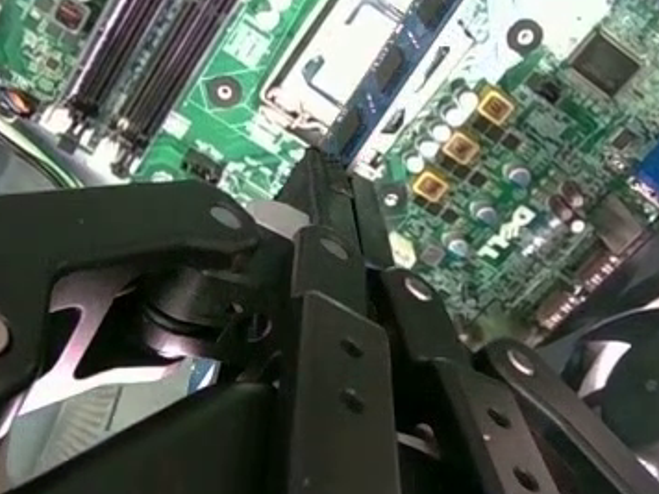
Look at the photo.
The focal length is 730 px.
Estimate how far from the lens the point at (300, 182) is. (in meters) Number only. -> 0.162
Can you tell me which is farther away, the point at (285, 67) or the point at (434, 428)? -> point at (285, 67)
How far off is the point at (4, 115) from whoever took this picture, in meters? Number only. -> 0.259
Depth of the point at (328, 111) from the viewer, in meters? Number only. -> 0.262
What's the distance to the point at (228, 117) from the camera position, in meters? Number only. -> 0.266
